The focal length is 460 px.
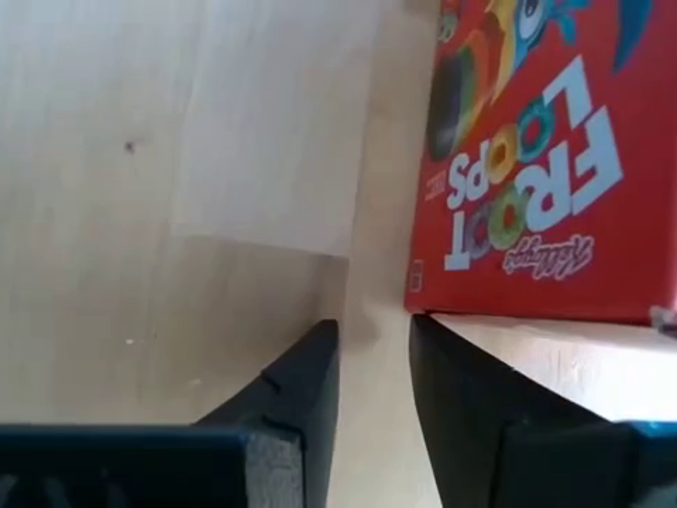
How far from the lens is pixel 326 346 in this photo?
0.09 metres

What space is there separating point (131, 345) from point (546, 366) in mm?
104

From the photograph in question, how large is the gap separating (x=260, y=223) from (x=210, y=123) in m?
0.03

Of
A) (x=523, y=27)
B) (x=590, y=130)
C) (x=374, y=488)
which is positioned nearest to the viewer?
(x=590, y=130)

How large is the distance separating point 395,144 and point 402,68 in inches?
0.83

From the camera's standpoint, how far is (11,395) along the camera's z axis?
0.294 feet

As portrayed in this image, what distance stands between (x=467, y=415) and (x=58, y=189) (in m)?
0.09

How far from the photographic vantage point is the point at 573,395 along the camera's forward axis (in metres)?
0.12

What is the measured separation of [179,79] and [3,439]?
0.293ft

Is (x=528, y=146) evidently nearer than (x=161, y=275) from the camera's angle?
Yes

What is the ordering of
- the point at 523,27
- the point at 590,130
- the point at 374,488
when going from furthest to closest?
the point at 374,488 → the point at 523,27 → the point at 590,130

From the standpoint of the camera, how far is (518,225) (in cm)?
7.6

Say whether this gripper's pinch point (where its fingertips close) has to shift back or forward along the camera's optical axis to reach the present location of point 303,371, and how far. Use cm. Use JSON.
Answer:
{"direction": "back", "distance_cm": 3.6}

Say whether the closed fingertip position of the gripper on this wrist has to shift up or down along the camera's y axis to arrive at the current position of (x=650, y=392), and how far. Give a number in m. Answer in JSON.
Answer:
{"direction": "down", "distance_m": 0.021}

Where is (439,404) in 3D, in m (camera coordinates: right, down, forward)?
(0.018, 0.027, 0.082)

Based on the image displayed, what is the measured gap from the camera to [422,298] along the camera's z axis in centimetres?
10.4

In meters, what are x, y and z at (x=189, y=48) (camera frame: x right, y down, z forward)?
(-0.035, -0.048, 0.106)

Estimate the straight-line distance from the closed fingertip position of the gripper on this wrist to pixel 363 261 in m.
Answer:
0.02

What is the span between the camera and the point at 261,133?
0.11 meters

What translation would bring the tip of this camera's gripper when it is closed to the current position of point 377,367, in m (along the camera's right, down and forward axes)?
(0.000, 0.009, 0.002)

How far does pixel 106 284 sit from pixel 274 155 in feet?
0.15

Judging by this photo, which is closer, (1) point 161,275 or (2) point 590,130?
(2) point 590,130

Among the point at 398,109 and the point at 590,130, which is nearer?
the point at 590,130

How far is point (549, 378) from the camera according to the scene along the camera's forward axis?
12.4cm

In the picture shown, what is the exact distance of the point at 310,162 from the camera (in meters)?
0.11

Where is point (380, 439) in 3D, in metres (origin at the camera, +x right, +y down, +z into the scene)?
(0.010, 0.045, 0.110)

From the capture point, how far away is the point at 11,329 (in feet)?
0.30
